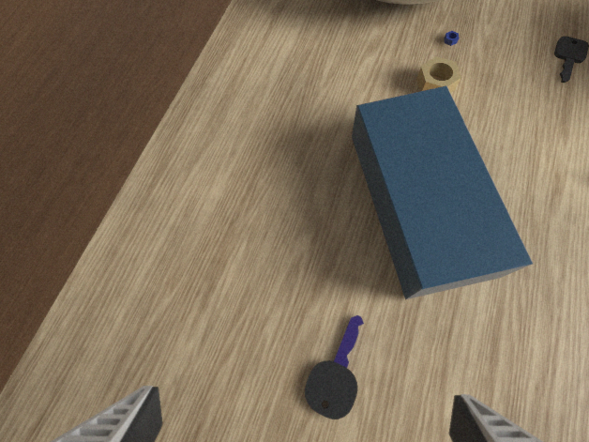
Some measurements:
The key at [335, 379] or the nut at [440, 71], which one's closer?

The key is closer to the camera.

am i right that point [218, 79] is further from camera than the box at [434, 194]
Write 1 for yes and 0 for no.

1

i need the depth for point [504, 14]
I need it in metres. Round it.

Point [504, 14] sits about 0.29 metres away.

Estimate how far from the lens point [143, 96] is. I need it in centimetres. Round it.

About 113 centimetres from the camera.

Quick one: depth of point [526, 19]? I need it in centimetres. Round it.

29 centimetres, roughly.

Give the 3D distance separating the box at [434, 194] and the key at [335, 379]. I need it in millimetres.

roughly 117 millimetres

